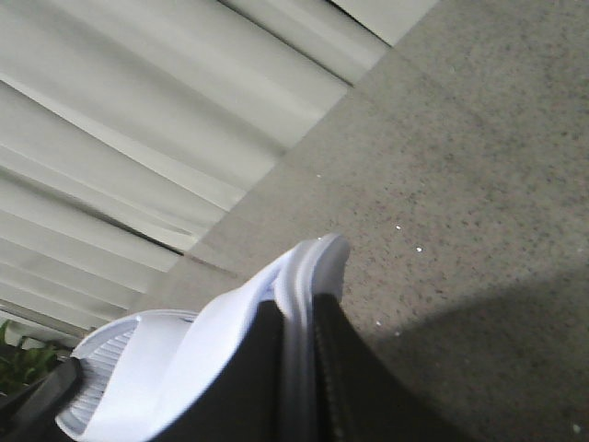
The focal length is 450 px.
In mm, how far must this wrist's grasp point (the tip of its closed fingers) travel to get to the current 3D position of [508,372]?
159

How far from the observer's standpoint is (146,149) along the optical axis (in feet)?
2.38

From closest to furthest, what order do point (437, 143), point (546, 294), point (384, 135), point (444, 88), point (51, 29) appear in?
point (546, 294), point (437, 143), point (444, 88), point (384, 135), point (51, 29)

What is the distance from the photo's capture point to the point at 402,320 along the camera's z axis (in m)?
0.31

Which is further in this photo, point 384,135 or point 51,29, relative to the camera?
point 51,29

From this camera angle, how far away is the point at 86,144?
764 mm

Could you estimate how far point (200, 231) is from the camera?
35.09 inches

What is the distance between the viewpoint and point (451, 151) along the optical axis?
1.160 ft

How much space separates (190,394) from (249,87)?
527mm

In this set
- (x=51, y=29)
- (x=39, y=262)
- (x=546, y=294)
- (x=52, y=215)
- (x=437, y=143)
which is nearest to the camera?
(x=546, y=294)

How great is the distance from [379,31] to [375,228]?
26.2cm

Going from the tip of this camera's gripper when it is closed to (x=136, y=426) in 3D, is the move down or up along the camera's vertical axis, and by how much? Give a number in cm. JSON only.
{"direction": "down", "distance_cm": 7.8}

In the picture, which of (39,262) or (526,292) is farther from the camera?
(39,262)

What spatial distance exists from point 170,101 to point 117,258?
496mm

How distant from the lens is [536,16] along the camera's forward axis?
13.41 inches

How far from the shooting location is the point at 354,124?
20.94 inches

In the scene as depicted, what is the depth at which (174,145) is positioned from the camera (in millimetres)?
713

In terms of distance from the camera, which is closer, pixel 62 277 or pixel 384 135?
pixel 384 135

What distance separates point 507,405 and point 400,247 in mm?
150

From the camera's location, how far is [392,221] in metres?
0.38

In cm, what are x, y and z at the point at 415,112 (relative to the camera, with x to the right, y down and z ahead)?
(11.1, -9.3, 42.6)

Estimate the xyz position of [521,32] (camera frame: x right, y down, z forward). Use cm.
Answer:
(17.0, -13.6, 34.7)

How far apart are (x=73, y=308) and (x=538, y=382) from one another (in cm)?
128.9

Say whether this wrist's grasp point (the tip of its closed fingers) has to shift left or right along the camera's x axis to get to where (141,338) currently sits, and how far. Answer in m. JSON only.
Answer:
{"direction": "left", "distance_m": 0.095}

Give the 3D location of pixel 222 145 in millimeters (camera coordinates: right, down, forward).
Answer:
(-120, -104, 713)

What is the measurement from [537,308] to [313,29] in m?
0.42

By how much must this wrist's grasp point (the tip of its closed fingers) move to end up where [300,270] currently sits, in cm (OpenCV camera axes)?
(0.0, -1.6, 0.2)
